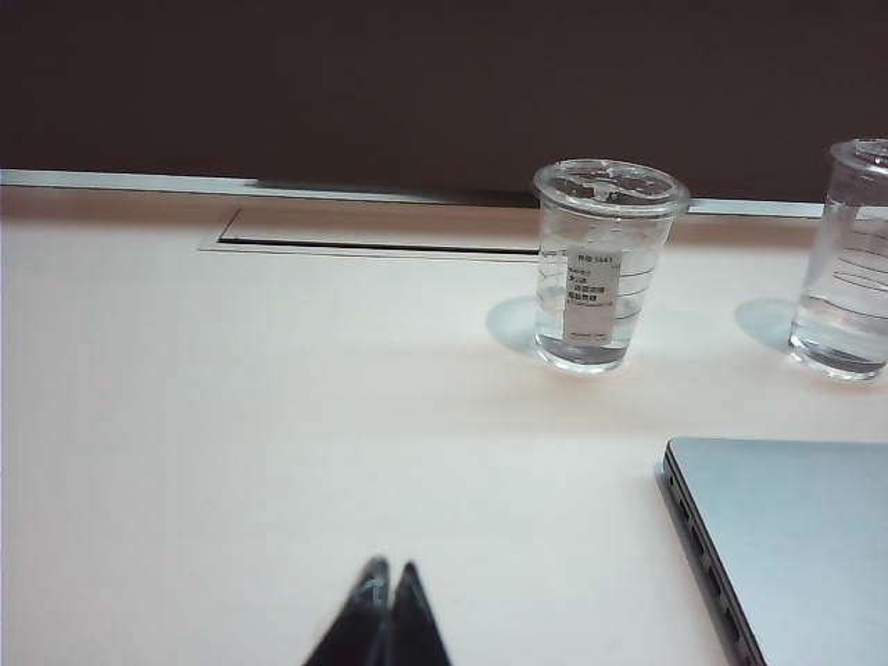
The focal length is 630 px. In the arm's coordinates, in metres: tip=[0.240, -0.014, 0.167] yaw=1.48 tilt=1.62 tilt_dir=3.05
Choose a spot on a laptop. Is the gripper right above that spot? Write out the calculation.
Laptop: pixel (798, 533)
Spot straight below the gripper: below the picture
Error right in the picture ≈ 0.169 m
Error up in the picture ≈ 0.152 m
Picture right, in the arm's axes = (cos(yaw), sin(yaw)) = (cos(1.48), sin(1.48)) = (0.091, 0.996)
Picture up, in the arm's axes = (-sin(yaw), cos(yaw)) = (-0.996, 0.091)
Move = error right · picture right + error up · picture up = 0.169 · (0.091, 0.996) + 0.152 · (-0.996, 0.091) = (-0.136, 0.182) m
New position = tip + move = (0.240, -0.014) + (-0.136, 0.182) = (0.104, 0.168) m
Length of the move = √((-0.136)² + 0.182²) = 0.227 m
Lined up (within 0.02 m)? 0.227 ≥ 0.02, so no
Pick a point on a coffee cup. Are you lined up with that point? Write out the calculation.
Coffee cup: pixel (847, 255)
Spot straight below the gripper: below the picture
Error right in the picture ≈ 0.266 m
Error up in the picture ≈ 0.332 m
Picture right, in the arm's axes = (cos(yaw), sin(yaw)) = (cos(1.48), sin(1.48)) = (0.091, 0.996)
Picture up, in the arm's axes = (-sin(yaw), cos(yaw)) = (-0.996, 0.091)
Move = error right · picture right + error up · picture up = 0.266 · (0.091, 0.996) + 0.332 · (-0.996, 0.091) = (-0.306, 0.295) m
New position = tip + move = (0.240, -0.014) + (-0.306, 0.295) = (-0.066, 0.281) m
Length of the move = √((-0.306)² + 0.295²) = 0.425 m
Lined up (within 0.02 m)? 0.425 ≥ 0.02, so no
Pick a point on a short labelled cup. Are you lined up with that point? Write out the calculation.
Short labelled cup: pixel (607, 265)
Spot straight below the gripper: below the picture
Error right in the picture ≈ 0.103 m
Error up in the picture ≈ 0.305 m
Picture right, in the arm's axes = (cos(yaw), sin(yaw)) = (cos(1.48), sin(1.48)) = (0.091, 0.996)
Picture up, in the arm's axes = (-sin(yaw), cos(yaw)) = (-0.996, 0.091)
Move = error right · picture right + error up · picture up = 0.103 · (0.091, 0.996) + 0.305 · (-0.996, 0.091) = (-0.294, 0.130) m
New position = tip + move = (0.240, -0.014) + (-0.294, 0.130) = (-0.054, 0.116) m
Length of the move = √((-0.294)² + 0.130²) = 0.321 m
Lined up (within 0.02 m)? 0.321 ≥ 0.02, so no
